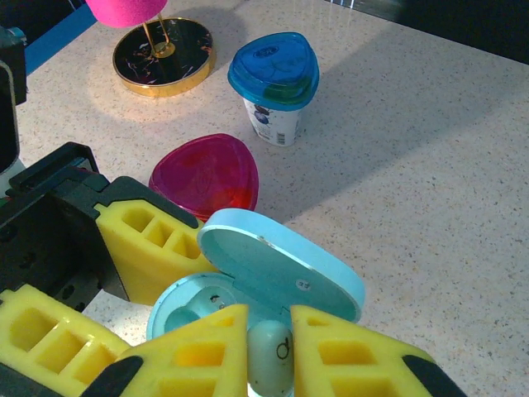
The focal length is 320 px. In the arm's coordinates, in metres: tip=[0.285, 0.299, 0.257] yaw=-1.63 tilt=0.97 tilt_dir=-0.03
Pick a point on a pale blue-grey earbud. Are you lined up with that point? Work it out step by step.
Pale blue-grey earbud: at (271, 357)
Where the gripper would land if it went straight down: (270, 322)
Error right in the picture ≈ 0.001 m
Error up in the picture ≈ -0.010 m
Picture right, in the arm's axes = (cos(yaw), sin(yaw)) = (cos(-1.63), sin(-1.63)) = (-0.059, -0.998)
Picture up, in the arm's axes = (-sin(yaw), cos(yaw)) = (0.998, -0.059)
Move = error right × picture right + error up × picture up = 0.001 × (-0.059, -0.998) + (-0.010) × (0.998, -0.059) = (-0.010, 0.000) m
Goal = tip + move = (0.285, 0.299) + (-0.010, 0.000) = (0.275, 0.299) m
Distance to move = √((-0.010)² + 0.000²) = 0.010 m
Lined up (within 0.02 m)? 0.010 < 0.02, so yes
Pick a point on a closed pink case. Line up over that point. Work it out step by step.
Closed pink case: at (205, 174)
Where the gripper would land if it went straight down: (270, 322)
Error right in the picture ≈ -0.060 m
Error up in the picture ≈ 0.144 m
Picture right, in the arm's axes = (cos(yaw), sin(yaw)) = (cos(-1.63), sin(-1.63)) = (-0.059, -0.998)
Picture up, in the arm's axes = (-sin(yaw), cos(yaw)) = (0.998, -0.059)
Move = error right × picture right + error up × picture up = -0.060 × (-0.059, -0.998) + 0.144 × (0.998, -0.059) = (0.147, 0.051) m
Goal = tip + move = (0.285, 0.299) + (0.147, 0.051) = (0.432, 0.350) m
Distance to move = √(0.147² + 0.051²) = 0.156 m
Lined up before moving (within 0.02 m)? 0.156 ≥ 0.02, so no
